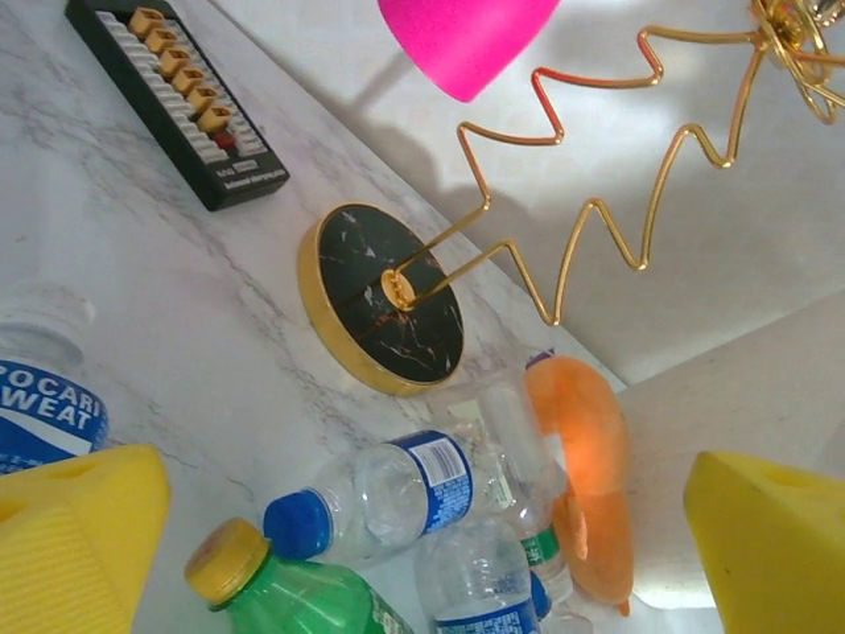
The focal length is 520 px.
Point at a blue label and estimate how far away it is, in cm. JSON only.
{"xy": [439, 456], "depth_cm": 28.9}
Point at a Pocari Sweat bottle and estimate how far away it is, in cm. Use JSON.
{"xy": [388, 494], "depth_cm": 25.8}
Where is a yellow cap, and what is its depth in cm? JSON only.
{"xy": [221, 567], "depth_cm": 19.1}
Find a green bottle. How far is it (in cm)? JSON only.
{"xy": [268, 595], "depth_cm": 19.9}
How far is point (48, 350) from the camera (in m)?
0.178
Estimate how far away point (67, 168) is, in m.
0.260
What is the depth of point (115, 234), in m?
0.263
